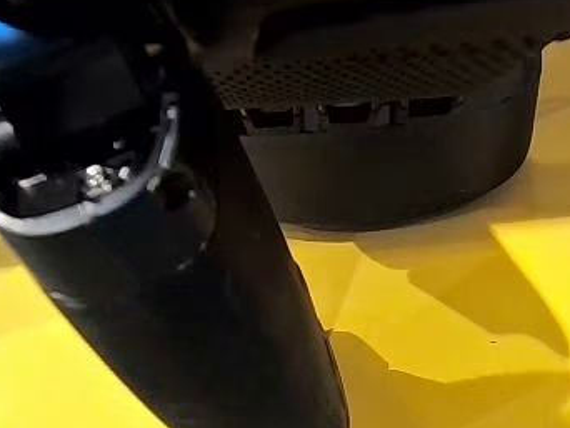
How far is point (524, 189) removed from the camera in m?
0.15

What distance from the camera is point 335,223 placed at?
15.9 cm

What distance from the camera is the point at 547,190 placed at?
0.487ft

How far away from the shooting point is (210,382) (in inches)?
2.39

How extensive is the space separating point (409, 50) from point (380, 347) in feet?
0.25

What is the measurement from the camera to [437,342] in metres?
0.11

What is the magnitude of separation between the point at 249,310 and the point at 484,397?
0.06 metres

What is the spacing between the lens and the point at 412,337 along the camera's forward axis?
0.370 feet

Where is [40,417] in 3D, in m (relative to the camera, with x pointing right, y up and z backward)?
(-0.063, -0.052, -0.124)

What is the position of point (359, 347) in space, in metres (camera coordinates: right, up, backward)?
(0.017, -0.031, -0.115)

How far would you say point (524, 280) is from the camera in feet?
0.39

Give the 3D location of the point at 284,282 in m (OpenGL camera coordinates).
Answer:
(0.000, -0.009, -0.064)

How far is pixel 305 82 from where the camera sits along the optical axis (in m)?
0.06

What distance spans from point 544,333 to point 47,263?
0.10 m

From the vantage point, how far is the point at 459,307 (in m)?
0.12

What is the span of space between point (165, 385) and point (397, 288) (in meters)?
0.08

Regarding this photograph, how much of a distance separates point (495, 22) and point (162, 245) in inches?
1.50

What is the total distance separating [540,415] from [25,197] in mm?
87
